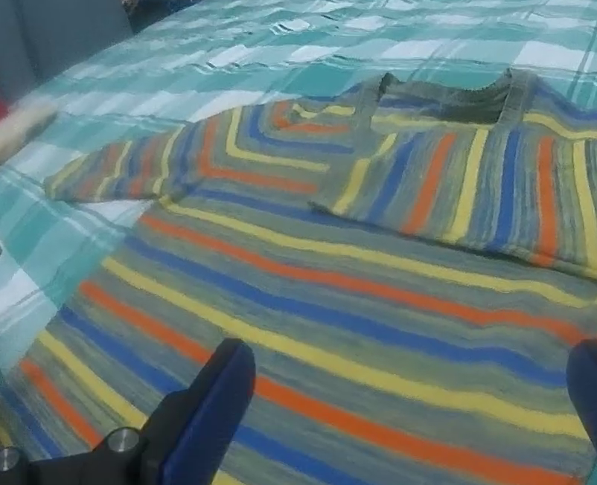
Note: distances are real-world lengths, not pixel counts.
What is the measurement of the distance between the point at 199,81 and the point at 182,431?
2.197 feet

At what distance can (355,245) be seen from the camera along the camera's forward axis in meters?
0.291

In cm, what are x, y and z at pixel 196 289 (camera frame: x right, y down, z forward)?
(-6.9, 3.1, 30.3)

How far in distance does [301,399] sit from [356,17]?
748mm

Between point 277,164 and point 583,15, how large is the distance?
1.749 ft

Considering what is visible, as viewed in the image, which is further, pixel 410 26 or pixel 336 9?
pixel 336 9

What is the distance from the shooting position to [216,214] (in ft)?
1.213

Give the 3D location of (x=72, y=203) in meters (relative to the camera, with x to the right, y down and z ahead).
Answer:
(-0.260, -0.040, 0.477)

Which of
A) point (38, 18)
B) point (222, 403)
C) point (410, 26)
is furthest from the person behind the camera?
point (38, 18)

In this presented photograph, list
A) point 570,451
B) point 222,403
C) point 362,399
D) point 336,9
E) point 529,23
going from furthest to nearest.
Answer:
1. point 336,9
2. point 529,23
3. point 362,399
4. point 570,451
5. point 222,403

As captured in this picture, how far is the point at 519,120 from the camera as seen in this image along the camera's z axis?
0.326 m

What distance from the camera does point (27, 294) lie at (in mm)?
367

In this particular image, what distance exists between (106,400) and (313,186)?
21.7 centimetres

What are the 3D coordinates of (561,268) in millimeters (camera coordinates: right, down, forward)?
(141, 16, 220)

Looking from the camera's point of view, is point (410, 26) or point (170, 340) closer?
point (170, 340)

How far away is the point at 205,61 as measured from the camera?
2.505ft

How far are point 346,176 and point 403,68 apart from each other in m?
0.207

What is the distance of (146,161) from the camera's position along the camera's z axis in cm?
49.4

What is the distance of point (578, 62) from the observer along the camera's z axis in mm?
395

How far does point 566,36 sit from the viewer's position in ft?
1.516

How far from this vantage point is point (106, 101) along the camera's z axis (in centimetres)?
77.5

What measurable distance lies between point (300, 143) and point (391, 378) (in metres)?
0.266

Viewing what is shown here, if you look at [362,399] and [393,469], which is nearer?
[393,469]
